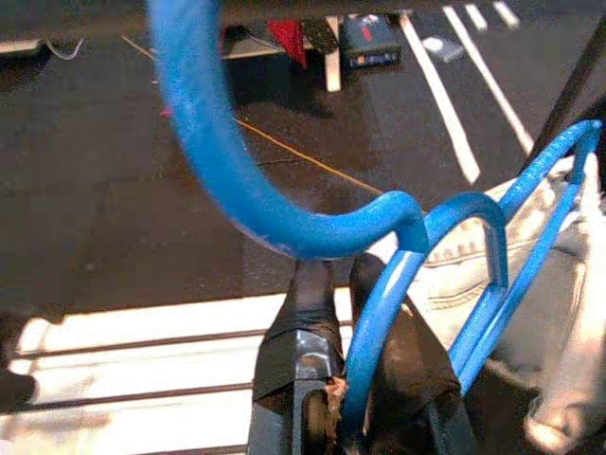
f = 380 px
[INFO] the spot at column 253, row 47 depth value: 1.221 meters
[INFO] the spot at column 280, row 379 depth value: 0.063 meters
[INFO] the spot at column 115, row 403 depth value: 0.869 meters
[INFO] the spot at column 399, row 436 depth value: 0.061 meters
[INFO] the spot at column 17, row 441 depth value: 0.856 meters
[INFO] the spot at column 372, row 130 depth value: 1.223 meters
